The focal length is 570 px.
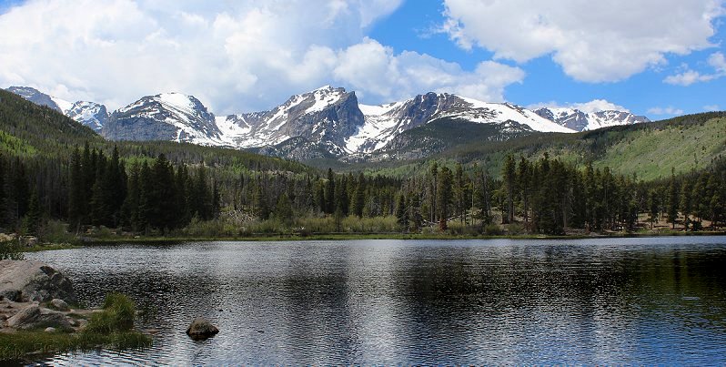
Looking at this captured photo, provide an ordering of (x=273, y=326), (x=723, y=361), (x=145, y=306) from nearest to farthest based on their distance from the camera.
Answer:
1. (x=723, y=361)
2. (x=273, y=326)
3. (x=145, y=306)

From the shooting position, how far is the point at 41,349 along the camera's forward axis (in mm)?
35406

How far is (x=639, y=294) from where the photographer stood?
56500 mm

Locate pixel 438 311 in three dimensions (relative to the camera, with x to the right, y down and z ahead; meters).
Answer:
(6.52, 11.01, 48.78)

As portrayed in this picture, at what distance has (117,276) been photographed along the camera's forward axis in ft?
244

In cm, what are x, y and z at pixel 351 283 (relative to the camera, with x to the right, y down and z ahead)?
(-135, 1189, 6756)

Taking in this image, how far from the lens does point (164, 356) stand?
3488 centimetres

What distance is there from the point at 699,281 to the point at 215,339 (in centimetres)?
5412

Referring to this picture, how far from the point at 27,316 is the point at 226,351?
48.6 ft

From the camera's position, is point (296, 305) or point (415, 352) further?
point (296, 305)

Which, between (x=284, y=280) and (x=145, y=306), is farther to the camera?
(x=284, y=280)

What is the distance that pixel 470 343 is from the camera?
37.5 meters

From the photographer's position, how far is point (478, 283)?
6631 centimetres

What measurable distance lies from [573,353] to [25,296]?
137 feet

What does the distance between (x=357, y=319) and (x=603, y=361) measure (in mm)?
19478

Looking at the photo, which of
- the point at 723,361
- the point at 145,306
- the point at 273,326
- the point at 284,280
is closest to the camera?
the point at 723,361

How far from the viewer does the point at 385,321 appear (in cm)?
4484

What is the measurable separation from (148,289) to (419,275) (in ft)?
110

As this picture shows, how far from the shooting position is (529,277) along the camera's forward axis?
72.1m

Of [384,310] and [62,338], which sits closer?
[62,338]

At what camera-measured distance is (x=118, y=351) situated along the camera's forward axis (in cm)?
3666

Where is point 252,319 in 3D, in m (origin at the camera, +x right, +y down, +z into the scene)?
(-9.06, 11.11, 46.59)

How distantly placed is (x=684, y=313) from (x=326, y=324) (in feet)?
94.8
